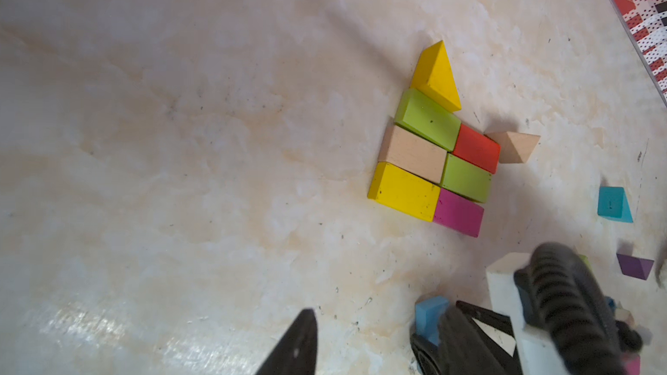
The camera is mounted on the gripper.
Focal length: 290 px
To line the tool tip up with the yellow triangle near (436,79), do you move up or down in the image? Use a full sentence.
In my own camera frame, to point at the yellow triangle near (436,79) I have to go up.

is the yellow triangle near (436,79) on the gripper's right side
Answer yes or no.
Yes

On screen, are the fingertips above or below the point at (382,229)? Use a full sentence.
The fingertips appear below the point at (382,229) in the shot.

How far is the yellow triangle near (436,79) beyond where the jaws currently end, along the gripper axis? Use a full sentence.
For the fingertips to be even with the yellow triangle near (436,79), the arm must advance 179 mm.

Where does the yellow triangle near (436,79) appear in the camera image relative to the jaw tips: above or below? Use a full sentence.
The yellow triangle near (436,79) appears above the jaw tips in the camera image.

